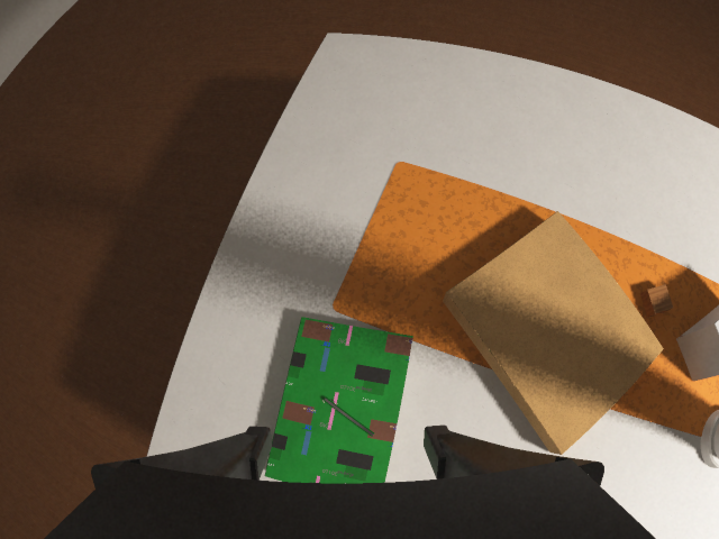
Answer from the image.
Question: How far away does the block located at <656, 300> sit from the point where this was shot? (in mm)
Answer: 421mm.

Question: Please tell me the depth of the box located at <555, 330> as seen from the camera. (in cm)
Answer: 40.8cm.

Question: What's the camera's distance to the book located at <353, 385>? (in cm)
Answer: 42.3cm.

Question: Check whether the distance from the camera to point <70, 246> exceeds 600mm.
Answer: Yes.

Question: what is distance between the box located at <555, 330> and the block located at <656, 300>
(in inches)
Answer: 7.3in.

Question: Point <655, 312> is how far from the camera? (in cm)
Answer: 41.5cm.

